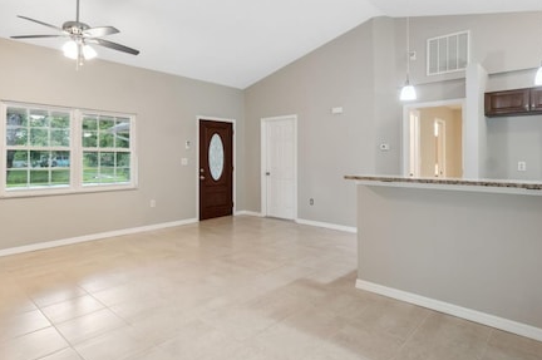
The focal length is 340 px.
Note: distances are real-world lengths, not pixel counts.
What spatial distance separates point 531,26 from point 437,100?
1351 millimetres

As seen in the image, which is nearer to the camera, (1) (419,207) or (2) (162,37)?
(1) (419,207)

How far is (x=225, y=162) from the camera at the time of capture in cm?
718

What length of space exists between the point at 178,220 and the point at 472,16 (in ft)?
18.7

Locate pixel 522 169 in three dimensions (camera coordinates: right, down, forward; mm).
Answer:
(3192, -153, 4451)

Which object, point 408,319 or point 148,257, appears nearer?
point 408,319

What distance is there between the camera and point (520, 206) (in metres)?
2.55

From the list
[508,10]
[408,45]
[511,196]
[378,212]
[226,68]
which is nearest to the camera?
[511,196]

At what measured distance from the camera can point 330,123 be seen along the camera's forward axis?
5.98m

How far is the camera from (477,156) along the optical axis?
4.31m

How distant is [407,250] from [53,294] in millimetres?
3323

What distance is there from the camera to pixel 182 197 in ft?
20.9

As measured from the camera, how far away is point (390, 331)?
2.63 meters

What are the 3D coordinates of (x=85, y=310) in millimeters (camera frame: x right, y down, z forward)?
(-1585, 1097, 2887)

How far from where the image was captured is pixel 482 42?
456cm

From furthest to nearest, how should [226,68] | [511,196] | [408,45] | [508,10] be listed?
[226,68] > [408,45] > [508,10] > [511,196]

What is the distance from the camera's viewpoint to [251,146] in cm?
729

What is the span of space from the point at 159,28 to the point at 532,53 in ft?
15.9

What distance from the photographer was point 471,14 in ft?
15.1

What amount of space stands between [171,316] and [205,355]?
2.12ft

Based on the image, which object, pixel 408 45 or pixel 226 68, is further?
pixel 226 68

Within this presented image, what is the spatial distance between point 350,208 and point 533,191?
11.2 ft

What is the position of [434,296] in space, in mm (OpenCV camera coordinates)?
(1368, 966, 2997)
